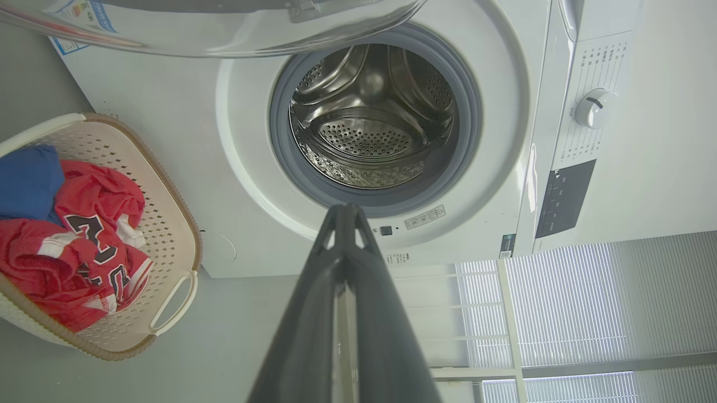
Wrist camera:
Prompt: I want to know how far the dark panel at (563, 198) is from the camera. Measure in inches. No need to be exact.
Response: 20

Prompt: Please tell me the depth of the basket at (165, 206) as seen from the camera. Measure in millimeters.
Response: 478

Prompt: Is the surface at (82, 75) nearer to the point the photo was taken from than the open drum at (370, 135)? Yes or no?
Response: yes

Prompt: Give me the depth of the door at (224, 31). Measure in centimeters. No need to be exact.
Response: 37

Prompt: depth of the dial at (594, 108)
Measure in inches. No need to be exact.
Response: 15

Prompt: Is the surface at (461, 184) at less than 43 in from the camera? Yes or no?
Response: yes

